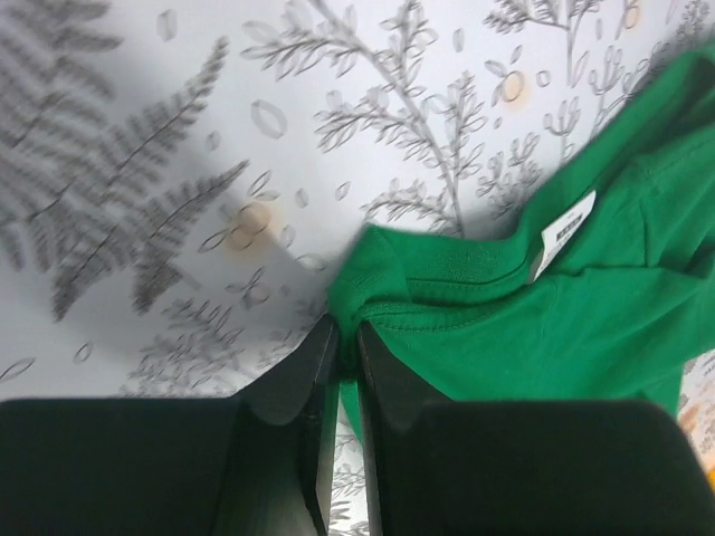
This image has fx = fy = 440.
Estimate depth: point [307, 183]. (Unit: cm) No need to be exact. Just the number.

12

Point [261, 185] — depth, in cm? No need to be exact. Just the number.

12

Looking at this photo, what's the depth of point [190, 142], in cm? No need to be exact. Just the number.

10

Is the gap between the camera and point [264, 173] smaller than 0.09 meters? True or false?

False

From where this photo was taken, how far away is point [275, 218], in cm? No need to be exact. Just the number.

12

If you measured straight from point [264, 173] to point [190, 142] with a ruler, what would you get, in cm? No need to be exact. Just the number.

2

